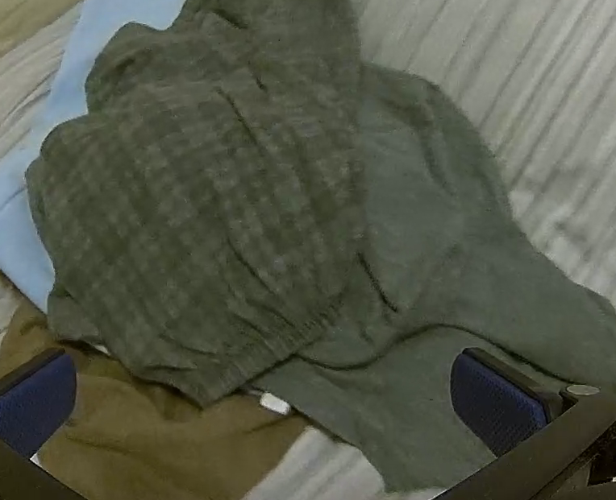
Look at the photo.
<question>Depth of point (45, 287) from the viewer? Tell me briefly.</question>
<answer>By my estimate, point (45, 287) is 35.1 cm from the camera.</answer>
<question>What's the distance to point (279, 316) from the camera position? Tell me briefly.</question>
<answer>The distance between the lens and point (279, 316) is 31.5 cm.</answer>
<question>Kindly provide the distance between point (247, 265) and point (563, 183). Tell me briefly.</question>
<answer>From point (247, 265) to point (563, 183) it is 20.6 cm.</answer>
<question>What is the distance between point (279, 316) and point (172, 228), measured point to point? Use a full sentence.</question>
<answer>The actual distance between point (279, 316) and point (172, 228) is close to 7.7 cm.</answer>
